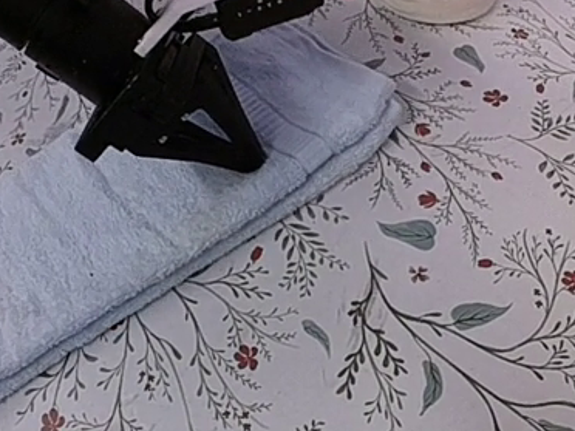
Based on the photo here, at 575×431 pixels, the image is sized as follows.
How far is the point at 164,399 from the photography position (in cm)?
26.4

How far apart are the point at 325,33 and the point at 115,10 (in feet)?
0.654

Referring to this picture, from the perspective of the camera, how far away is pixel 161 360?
277 mm

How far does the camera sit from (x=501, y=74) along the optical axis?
0.349m

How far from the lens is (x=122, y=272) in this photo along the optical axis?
30.8 centimetres

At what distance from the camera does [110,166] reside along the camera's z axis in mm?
359

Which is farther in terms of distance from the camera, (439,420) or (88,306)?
(88,306)

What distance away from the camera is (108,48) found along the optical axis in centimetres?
25.1

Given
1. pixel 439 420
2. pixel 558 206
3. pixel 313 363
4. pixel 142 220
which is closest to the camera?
pixel 439 420

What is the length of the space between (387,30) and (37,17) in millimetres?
264

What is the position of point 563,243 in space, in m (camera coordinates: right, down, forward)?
(0.156, 0.014, 0.270)

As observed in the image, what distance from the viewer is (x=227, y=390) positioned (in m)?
0.261

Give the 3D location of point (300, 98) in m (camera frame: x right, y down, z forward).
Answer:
(0.009, -0.082, 0.363)

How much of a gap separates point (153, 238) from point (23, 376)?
0.393ft

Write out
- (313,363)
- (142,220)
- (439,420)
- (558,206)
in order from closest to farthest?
(439,420) → (313,363) → (558,206) → (142,220)

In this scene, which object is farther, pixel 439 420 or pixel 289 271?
pixel 289 271

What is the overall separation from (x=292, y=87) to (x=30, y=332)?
244 mm

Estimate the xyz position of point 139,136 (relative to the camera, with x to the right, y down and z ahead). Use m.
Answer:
(-0.080, -0.043, 0.278)

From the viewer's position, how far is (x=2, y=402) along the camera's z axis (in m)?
0.279

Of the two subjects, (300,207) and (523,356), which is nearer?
(523,356)

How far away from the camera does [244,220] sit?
1.023 feet

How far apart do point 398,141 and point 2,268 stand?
28.5 centimetres
